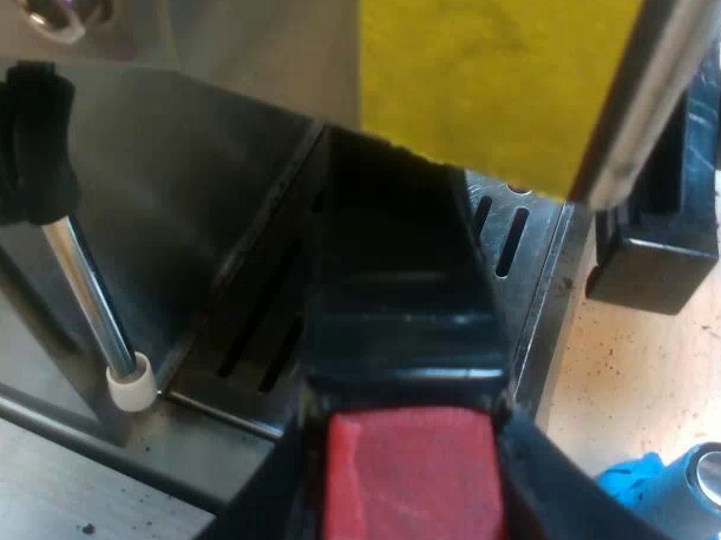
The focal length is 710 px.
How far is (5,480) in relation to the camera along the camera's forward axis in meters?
0.233

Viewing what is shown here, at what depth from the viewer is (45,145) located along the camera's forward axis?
13.6 centimetres

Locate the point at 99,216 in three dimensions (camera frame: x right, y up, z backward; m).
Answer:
(-0.067, 0.014, -0.186)

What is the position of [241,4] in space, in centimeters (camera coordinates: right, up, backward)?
(-1.3, 2.9, -7.8)

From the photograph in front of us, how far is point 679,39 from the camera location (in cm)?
6.2

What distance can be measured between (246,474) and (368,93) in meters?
0.049

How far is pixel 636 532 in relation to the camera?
0.074m

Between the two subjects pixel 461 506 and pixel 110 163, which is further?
pixel 110 163

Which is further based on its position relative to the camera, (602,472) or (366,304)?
(602,472)

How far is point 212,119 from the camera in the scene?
228mm

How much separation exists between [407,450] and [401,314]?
0.74 inches

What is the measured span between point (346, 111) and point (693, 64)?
0.118 ft

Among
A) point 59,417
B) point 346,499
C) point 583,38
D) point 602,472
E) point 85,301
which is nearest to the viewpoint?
point 583,38

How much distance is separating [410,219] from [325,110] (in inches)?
1.25

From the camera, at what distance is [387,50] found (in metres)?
0.074

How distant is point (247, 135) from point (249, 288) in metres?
0.057

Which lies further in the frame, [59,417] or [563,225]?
[563,225]

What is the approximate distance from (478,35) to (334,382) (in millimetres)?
46

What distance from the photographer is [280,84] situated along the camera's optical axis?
84 millimetres

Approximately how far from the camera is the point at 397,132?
0.081 m

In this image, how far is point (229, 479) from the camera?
0.235 m

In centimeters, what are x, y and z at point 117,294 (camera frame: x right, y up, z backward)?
(-6.9, -0.7, -20.6)

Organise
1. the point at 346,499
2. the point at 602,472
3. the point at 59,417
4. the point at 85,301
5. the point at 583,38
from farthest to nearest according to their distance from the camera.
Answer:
1. the point at 602,472
2. the point at 59,417
3. the point at 85,301
4. the point at 346,499
5. the point at 583,38
